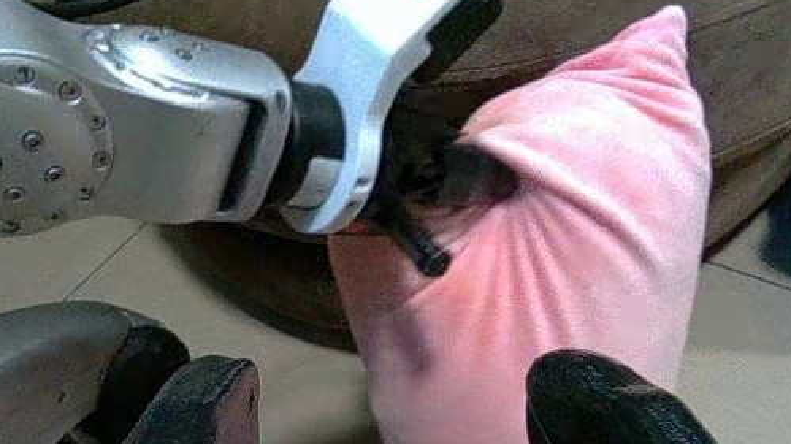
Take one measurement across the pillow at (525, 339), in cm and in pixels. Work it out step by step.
True size ≈ 18.8 cm
Edge pixels: (366, 371), (691, 306)
Size in the image = √((691 − 366)² + (371 − 306)²) = 331 px
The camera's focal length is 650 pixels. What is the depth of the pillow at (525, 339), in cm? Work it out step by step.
Depth = focal length × true size ÷ size in the image = 650 × 18.8 ÷ 331 = 36.9 cm
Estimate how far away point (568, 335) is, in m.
0.343
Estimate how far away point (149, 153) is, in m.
0.207
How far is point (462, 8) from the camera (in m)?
0.213
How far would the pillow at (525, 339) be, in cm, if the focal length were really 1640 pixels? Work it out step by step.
Depth = focal length × true size ÷ size in the image = 1640 × 18.8 ÷ 331 = 93.1 cm
